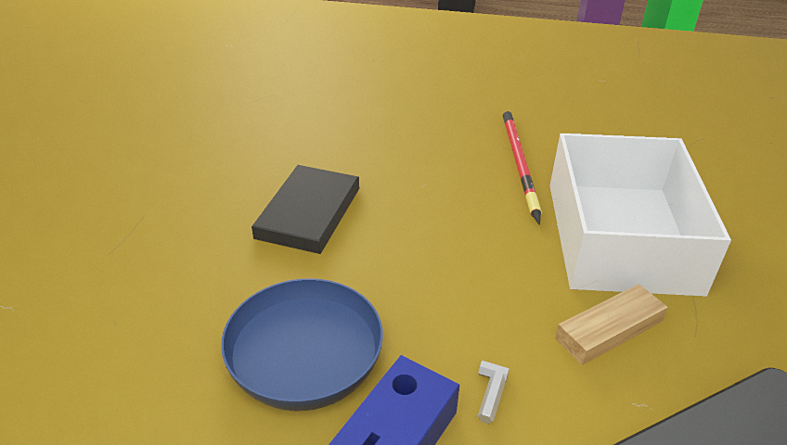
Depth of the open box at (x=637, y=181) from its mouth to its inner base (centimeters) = 4 cm
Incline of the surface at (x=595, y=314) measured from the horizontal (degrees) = 0 deg
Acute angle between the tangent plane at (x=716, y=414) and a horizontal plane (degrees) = 0 deg
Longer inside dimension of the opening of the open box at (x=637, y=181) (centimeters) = 10 cm
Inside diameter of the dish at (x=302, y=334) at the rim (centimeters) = 8 cm
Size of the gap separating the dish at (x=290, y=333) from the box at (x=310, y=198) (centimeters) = 4 cm
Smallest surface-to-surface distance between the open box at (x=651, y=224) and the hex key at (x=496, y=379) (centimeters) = 8 cm
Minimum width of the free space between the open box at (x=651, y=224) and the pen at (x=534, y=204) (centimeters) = 1 cm
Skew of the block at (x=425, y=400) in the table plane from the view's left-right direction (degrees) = 58 deg
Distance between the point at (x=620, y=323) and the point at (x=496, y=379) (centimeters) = 8 cm
